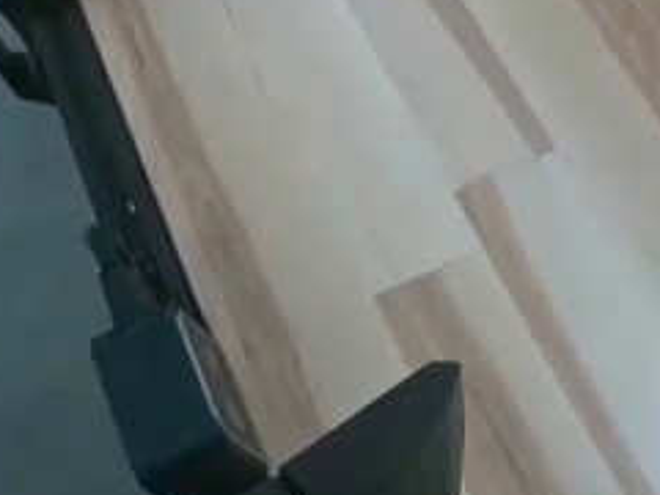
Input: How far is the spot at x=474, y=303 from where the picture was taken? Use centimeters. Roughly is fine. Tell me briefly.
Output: The z-distance from the camera to the spot at x=474, y=303 is 31 cm.
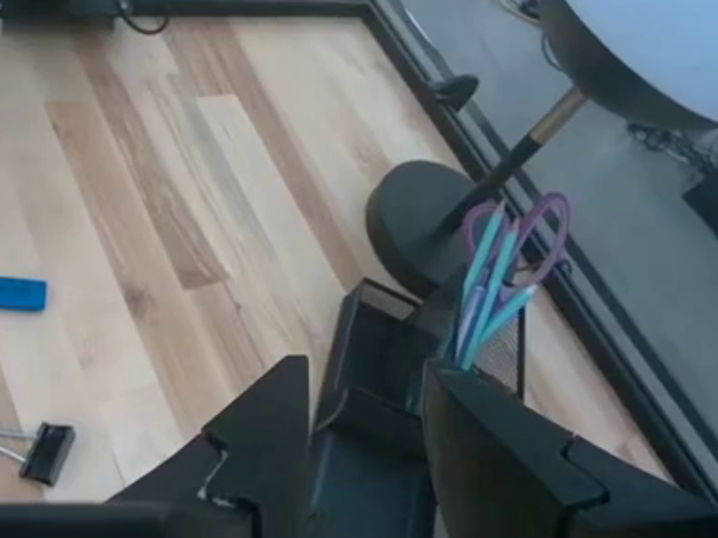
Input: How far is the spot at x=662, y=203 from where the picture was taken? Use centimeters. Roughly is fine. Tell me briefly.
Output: The z-distance from the camera to the spot at x=662, y=203 is 274 cm.
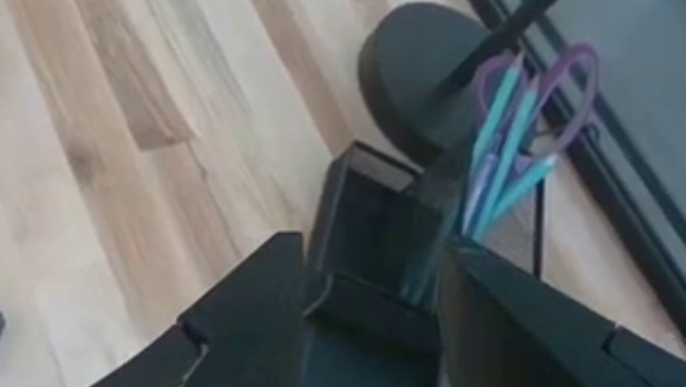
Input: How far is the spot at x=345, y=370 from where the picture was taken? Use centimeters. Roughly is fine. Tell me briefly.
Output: The z-distance from the camera to the spot at x=345, y=370 is 44 cm.
